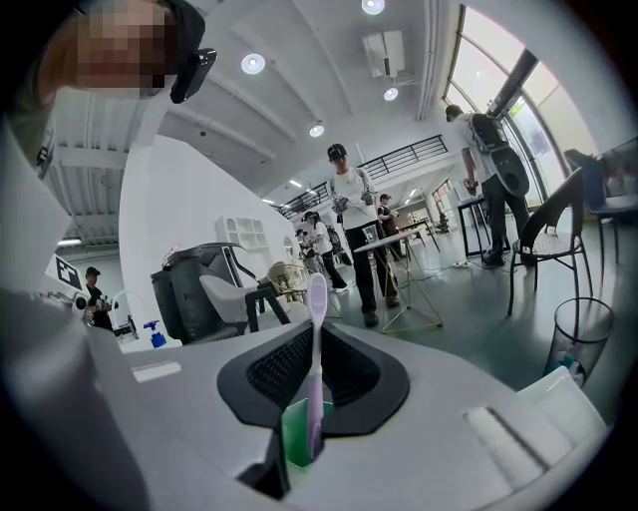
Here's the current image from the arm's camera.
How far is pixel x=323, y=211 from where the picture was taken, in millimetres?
6085 millimetres

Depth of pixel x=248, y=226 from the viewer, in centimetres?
292.4 centimetres

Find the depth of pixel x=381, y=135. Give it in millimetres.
5007 millimetres

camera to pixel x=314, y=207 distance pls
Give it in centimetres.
627.7 centimetres

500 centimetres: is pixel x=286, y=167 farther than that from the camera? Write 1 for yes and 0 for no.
1

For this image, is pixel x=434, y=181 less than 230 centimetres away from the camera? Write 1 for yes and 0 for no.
0

